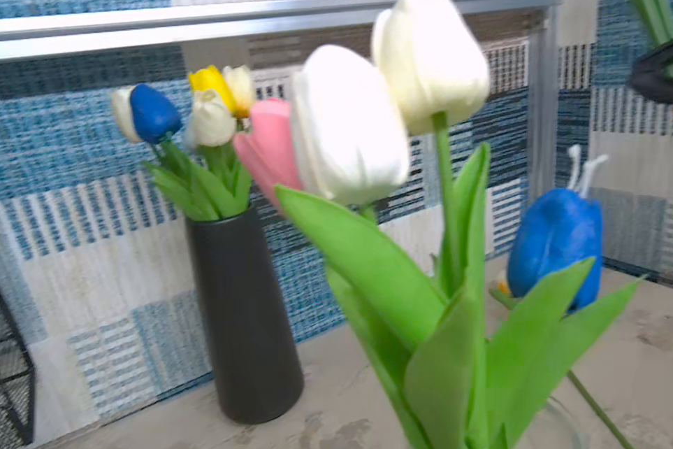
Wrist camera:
After the wrist spins the camera half a turn around its viewing axis, where would the yellow tulip @ (205, 78) be relative to the leaf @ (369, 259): right or left?
(a) left (b) right
Answer: (b)
From the camera's view, is the claim 'the yellow tulip @ (205, 78) is not right of the leaf' mistaken?
(a) no (b) yes
Answer: (a)
Which would a tape measure from the camera show a smaller reading for, the black vase or the pink tulip @ (261, 145)?
(a) the black vase (b) the pink tulip
Answer: (b)
